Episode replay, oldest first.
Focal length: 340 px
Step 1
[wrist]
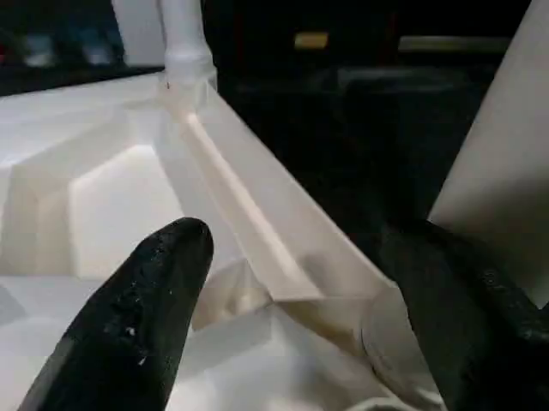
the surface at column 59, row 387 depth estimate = 4.9 centimetres
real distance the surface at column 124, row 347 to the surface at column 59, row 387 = 1.0 centimetres
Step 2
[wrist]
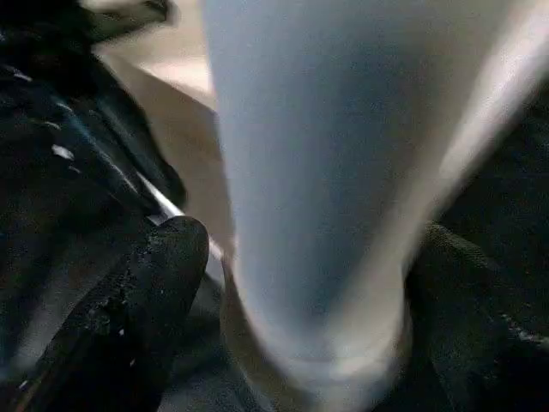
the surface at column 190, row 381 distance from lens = 13.4 centimetres
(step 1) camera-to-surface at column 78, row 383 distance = 5.0 centimetres
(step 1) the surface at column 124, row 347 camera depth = 5.6 centimetres
